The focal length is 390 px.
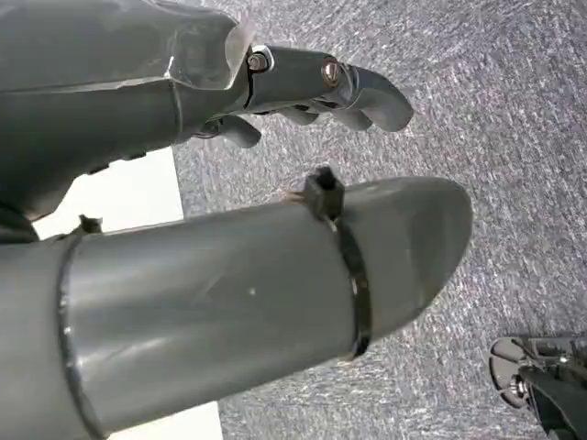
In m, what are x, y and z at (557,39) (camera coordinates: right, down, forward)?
(0.364, -0.249, 0.525)

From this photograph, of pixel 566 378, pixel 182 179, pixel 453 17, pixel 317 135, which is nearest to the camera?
pixel 566 378

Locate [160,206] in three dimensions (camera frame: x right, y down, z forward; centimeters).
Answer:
(-43.7, -4.4, 130.6)

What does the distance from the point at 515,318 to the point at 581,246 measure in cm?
13.9

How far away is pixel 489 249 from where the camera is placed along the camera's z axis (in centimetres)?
59.7

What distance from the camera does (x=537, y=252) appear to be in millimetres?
547

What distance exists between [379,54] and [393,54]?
0.031 meters

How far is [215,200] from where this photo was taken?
3.821 feet

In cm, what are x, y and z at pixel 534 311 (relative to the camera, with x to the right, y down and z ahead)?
(34.7, 13.2, 54.9)

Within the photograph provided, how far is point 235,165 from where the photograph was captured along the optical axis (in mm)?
1092

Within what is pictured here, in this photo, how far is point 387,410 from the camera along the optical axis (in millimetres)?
738

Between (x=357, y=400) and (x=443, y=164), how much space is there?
49.8 cm

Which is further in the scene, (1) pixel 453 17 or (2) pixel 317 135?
(2) pixel 317 135

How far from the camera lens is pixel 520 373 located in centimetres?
48.7

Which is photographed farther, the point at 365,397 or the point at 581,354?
the point at 365,397

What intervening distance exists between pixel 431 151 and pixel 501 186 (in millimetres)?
133

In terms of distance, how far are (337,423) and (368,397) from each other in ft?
0.375

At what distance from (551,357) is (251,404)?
0.774 m

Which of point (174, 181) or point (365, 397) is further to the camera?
point (174, 181)

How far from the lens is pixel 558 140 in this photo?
0.525 m

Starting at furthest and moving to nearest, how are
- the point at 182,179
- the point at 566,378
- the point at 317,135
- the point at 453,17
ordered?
the point at 182,179 > the point at 317,135 > the point at 453,17 > the point at 566,378

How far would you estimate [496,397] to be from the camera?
58.8cm

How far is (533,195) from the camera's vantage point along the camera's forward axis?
1.802 feet
